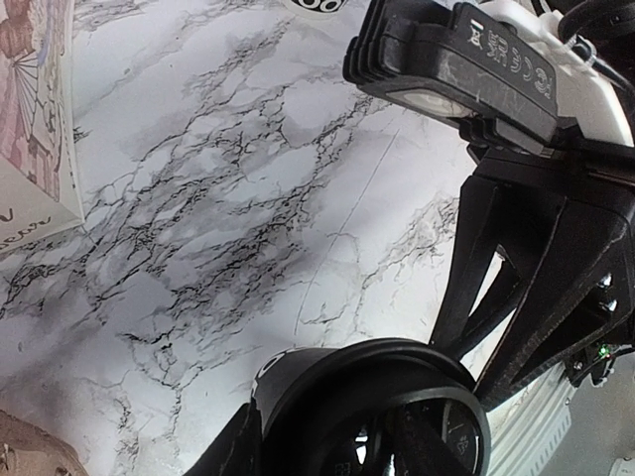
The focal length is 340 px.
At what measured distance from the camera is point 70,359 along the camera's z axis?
0.152 meters

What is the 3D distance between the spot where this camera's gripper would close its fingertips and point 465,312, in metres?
0.069

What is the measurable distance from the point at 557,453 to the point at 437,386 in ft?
1.313

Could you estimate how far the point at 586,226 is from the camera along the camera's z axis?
3.15 inches

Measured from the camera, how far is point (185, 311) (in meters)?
0.185

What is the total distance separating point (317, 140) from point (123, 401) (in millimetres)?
219

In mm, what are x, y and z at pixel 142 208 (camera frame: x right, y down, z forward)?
(-112, -22, 185)

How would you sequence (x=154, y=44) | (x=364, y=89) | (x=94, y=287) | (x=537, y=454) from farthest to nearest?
(x=537, y=454) > (x=154, y=44) > (x=94, y=287) > (x=364, y=89)

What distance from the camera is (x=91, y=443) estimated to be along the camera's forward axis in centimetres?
14.5

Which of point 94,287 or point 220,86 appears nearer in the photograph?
point 94,287

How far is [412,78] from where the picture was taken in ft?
0.210

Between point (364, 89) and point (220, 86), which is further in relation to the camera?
point (220, 86)

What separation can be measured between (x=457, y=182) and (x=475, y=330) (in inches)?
7.36

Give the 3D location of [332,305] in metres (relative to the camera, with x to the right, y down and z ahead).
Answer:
(0.006, 0.040, 0.220)

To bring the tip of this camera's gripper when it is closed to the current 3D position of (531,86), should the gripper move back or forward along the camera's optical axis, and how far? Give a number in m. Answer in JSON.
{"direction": "back", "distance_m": 0.030}

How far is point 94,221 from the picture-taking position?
0.564ft

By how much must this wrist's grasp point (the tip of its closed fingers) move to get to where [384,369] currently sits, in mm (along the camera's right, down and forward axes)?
(18, -15, 5)

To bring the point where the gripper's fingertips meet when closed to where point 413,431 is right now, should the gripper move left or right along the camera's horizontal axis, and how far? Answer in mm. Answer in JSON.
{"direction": "right", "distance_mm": 21}

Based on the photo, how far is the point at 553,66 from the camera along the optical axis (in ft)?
0.211

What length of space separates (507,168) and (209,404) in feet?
0.654

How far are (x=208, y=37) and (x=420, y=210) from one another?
0.728ft

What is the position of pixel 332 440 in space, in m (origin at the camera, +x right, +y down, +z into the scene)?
(0.002, 0.053, 0.080)

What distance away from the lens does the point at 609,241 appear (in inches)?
2.87

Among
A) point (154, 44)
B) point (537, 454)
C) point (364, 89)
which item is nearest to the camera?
point (364, 89)

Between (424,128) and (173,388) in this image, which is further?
(424,128)

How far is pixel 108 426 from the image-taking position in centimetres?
15.2

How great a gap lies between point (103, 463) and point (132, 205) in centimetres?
16.4
